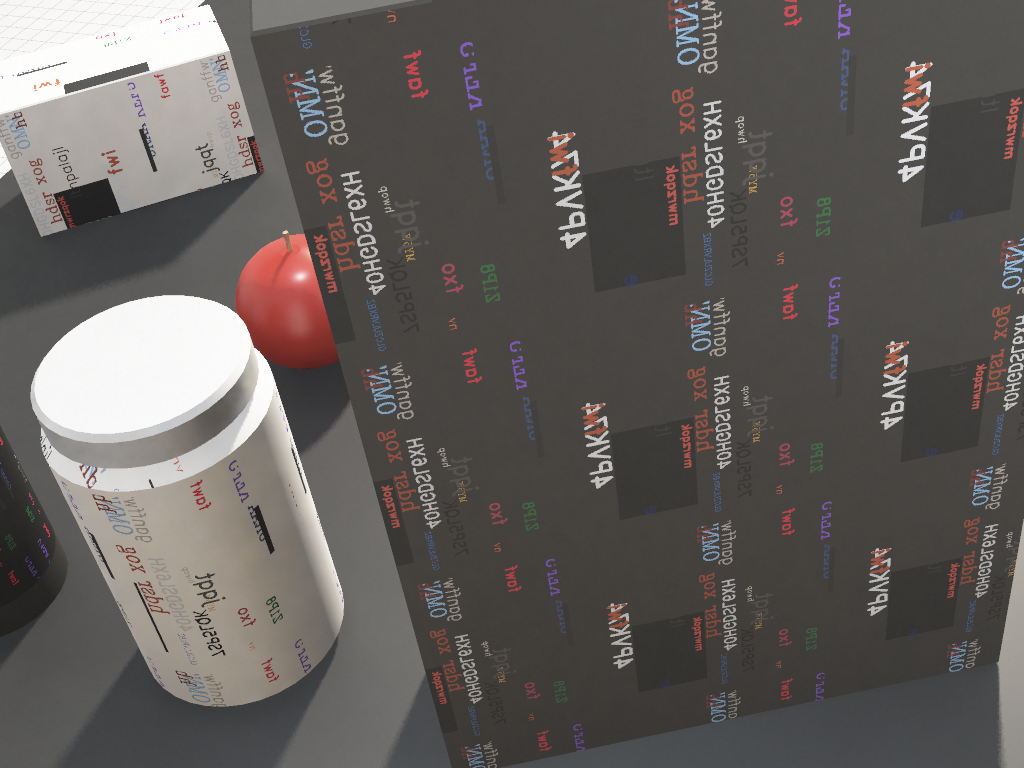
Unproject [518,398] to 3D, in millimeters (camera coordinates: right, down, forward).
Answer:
(2, 4, 366)

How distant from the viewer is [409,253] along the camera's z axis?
0.33 meters

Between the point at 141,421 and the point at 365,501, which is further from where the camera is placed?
the point at 365,501

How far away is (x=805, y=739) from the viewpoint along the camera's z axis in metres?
0.47

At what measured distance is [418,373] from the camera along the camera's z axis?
355mm

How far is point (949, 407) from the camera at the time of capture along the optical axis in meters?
0.39

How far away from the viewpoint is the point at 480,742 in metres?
0.46

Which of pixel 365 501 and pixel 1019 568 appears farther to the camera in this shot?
pixel 365 501

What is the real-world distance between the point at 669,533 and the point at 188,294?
1.236 feet

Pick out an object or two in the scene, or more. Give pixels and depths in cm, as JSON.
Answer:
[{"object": "box", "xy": [125, 120], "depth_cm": 74.0}]

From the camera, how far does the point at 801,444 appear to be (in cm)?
39.4

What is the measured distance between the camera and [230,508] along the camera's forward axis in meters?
0.44

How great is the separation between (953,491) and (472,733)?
0.17m

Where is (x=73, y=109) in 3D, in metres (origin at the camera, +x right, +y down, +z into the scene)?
(-0.232, -0.145, 0.727)

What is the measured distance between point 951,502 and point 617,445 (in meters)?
0.11

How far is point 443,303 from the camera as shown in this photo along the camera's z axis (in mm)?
341

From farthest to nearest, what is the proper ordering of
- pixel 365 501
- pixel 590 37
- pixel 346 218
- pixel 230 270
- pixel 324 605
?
1. pixel 230 270
2. pixel 365 501
3. pixel 324 605
4. pixel 346 218
5. pixel 590 37

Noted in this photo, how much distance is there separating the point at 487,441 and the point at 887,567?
14.7 cm
